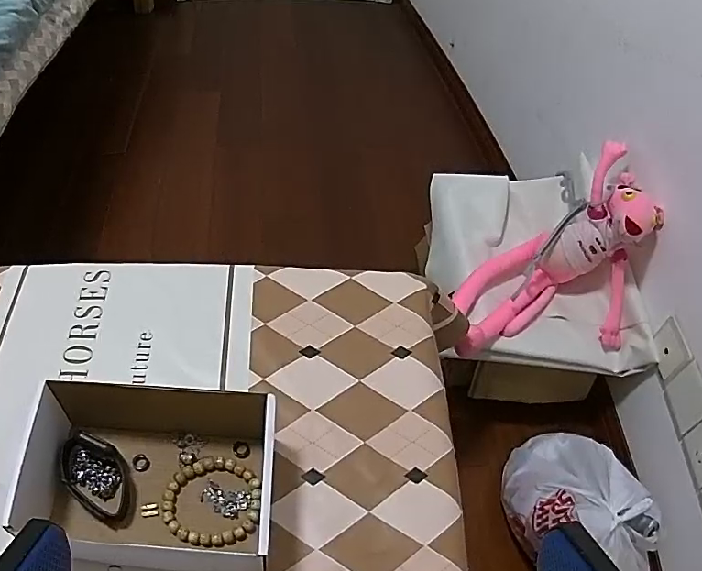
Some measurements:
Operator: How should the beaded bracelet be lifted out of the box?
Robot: Grip it gently by a few beads on one side and lift it straight up, without snagging the jewelry lying inside the loop.
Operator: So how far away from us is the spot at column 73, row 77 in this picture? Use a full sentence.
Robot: Along the camera's viewing axis, the spot at column 73, row 77 is 1681 mm out.
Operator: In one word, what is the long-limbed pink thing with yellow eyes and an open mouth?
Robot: Toy
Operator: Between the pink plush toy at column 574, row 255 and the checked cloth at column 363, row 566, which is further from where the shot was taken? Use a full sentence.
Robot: Comparing the pink plush toy at column 574, row 255 and the checked cloth at column 363, row 566, the more distant object is the pink plush toy.
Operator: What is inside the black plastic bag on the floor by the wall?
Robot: The bag is white, its contents unclear.
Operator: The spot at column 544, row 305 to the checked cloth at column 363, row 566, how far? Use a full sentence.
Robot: The direct distance between the spot at column 544, row 305 and the checked cloth at column 363, row 566 works out to 654 mm.
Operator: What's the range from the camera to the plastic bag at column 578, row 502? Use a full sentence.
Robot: The plastic bag at column 578, row 502 lies at roughly 714 mm from the camera.
